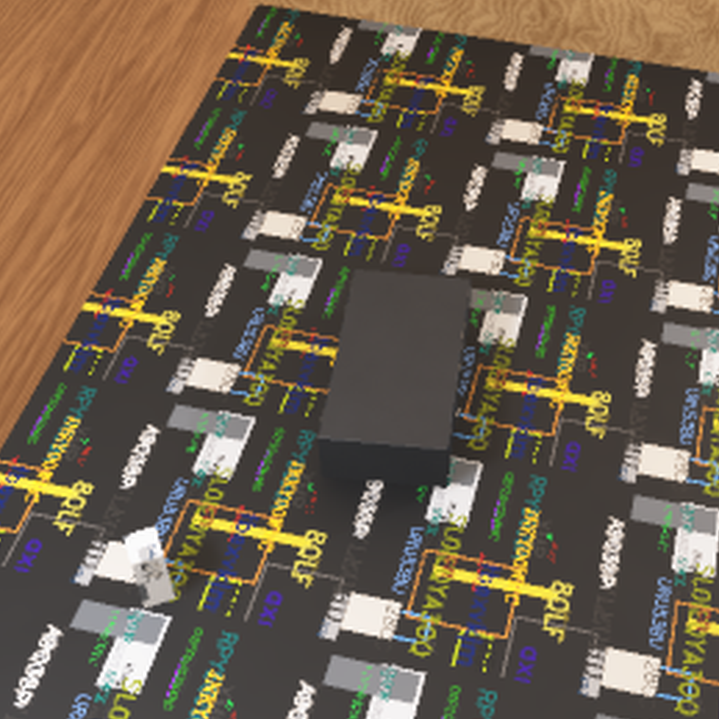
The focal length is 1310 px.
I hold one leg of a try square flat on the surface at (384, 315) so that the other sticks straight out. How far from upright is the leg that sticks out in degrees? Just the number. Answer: 0
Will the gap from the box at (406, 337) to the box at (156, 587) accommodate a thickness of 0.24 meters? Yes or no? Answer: no
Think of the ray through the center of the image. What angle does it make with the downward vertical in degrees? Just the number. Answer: 41
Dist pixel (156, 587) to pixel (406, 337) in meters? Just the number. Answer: 0.30
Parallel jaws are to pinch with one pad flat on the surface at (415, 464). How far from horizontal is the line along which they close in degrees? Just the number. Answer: 0
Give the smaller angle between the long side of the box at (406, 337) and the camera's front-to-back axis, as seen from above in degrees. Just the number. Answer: 11
